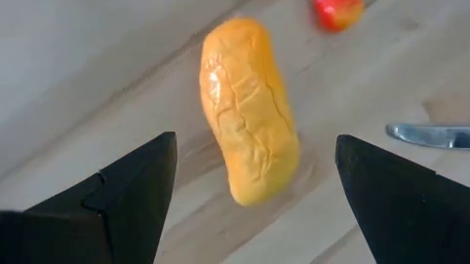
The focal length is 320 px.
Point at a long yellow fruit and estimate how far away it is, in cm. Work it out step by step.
Position in the image: (248, 112)
Endpoints: (221, 23), (273, 195)
Size in pixels = sqrt((273 - 221)^2 + (195 - 23)^2) = 180 px
Actual size ≈ 11.2 cm
Depth = focal length * actual size / size in pixels = 320 * 11.2 / 180 = 19.9 cm
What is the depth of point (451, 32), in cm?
25.2
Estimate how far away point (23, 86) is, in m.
0.21
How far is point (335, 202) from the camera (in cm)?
24.1
